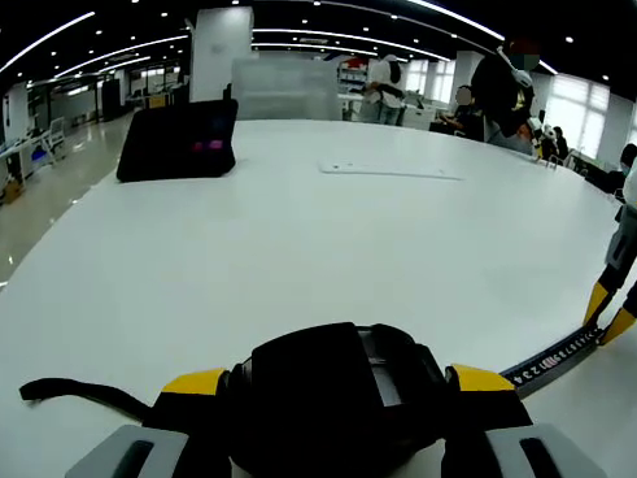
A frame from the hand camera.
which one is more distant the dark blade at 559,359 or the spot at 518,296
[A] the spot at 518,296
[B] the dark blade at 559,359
[A]
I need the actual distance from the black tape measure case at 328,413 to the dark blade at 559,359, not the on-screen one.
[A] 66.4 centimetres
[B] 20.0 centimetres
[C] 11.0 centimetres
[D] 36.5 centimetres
[B]
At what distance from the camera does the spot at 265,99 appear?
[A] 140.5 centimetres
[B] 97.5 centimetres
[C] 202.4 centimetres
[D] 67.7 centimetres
[B]
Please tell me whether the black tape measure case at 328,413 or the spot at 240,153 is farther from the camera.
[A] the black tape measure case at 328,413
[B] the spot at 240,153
[B]
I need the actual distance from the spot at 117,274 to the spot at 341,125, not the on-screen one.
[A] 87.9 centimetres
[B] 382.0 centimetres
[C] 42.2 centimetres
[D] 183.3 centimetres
[A]
